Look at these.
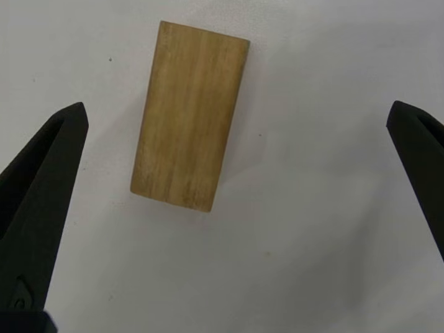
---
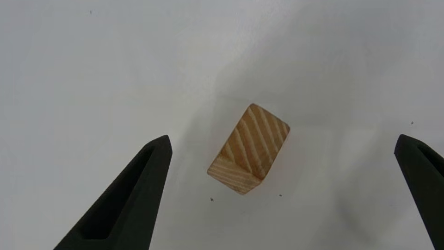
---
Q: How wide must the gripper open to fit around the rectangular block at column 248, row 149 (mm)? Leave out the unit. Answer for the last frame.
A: 25
